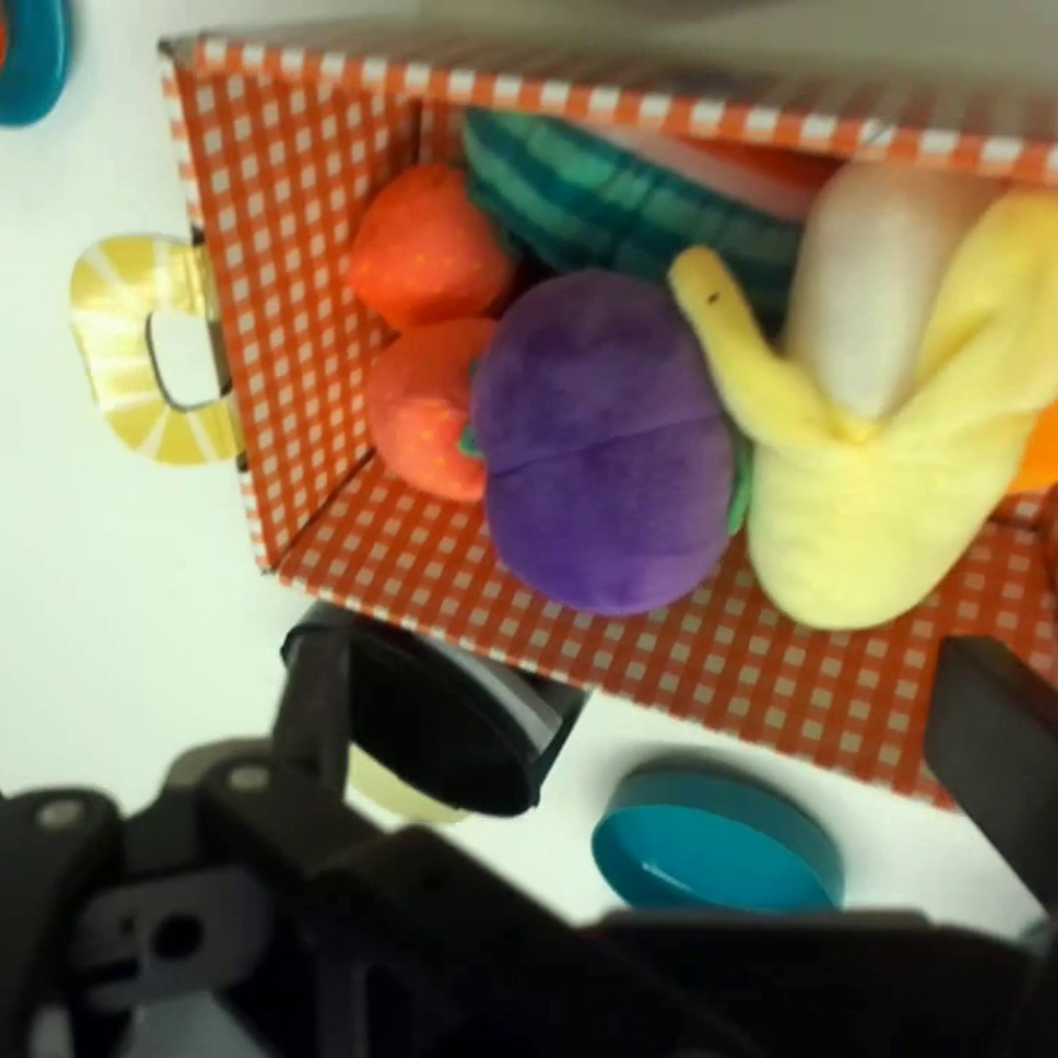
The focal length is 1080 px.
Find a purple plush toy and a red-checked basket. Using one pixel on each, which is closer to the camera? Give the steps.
Purple plush toy: pixel (610, 443), depth: about 25.0 cm
Red-checked basket: pixel (303, 279), depth: about 32.8 cm
Comparison: 25.0 < 32.8
Closer to the camera: purple plush toy
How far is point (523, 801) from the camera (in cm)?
40.0
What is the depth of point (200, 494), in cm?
53.3
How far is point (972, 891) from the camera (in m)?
0.459
